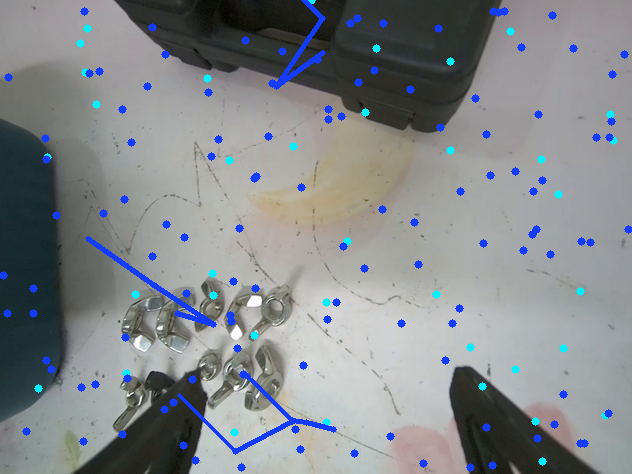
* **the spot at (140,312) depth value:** 21 centimetres
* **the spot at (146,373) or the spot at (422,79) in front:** the spot at (422,79)
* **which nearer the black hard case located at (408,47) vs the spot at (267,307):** the black hard case located at (408,47)
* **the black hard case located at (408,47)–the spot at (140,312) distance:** 24 centimetres
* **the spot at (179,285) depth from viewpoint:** 21 centimetres
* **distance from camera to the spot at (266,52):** 16 centimetres
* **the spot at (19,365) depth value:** 19 centimetres
